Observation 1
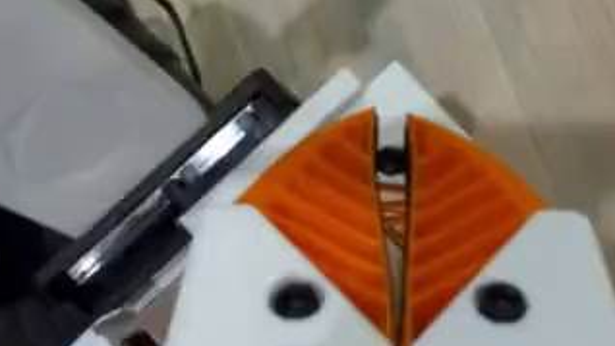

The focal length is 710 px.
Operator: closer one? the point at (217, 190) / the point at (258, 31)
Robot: point at (217, 190)
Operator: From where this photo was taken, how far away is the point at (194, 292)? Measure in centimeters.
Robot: 12.3
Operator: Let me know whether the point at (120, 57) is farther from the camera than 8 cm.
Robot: yep
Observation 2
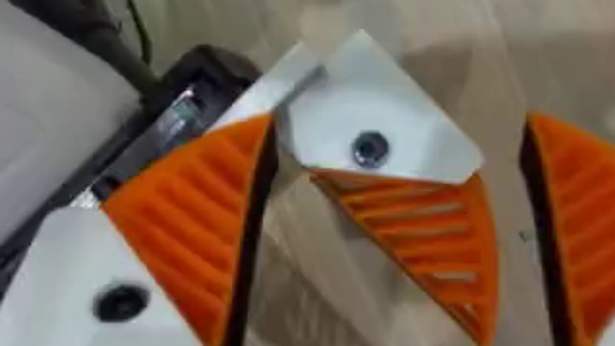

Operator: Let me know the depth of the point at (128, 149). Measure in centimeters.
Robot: 19.2
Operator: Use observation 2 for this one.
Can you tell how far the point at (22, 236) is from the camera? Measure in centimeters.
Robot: 19.9
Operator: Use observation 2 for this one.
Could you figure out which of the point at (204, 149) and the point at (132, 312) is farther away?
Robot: point at (204, 149)
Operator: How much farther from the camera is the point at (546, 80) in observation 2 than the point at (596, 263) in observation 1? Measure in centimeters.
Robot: 22.2
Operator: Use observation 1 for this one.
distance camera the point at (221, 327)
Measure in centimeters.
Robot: 11.6
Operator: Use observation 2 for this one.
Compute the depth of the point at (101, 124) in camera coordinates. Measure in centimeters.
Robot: 19.2
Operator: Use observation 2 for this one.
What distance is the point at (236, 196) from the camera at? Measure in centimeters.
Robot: 14.6
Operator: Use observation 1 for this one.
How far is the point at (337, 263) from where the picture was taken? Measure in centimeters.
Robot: 13.0
